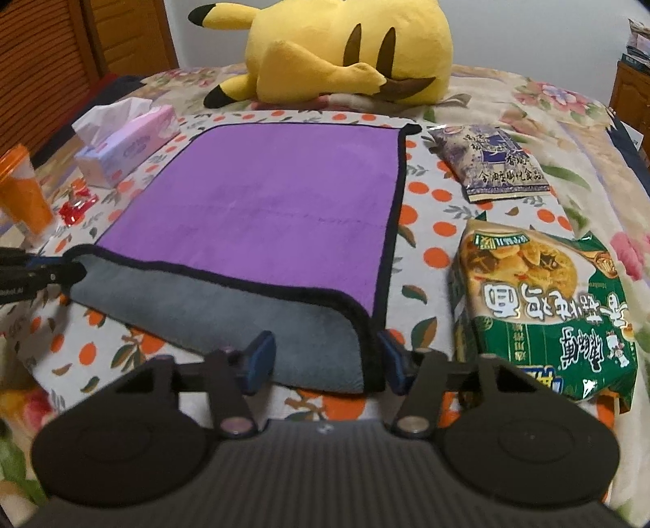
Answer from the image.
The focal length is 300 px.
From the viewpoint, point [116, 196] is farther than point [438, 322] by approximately 13.7 cm.
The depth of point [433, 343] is 17.4 cm.
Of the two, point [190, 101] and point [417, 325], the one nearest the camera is point [417, 325].
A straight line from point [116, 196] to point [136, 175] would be 4.9 cm long.
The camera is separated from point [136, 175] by 35.0 cm.
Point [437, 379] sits 7.6 cm from the camera.
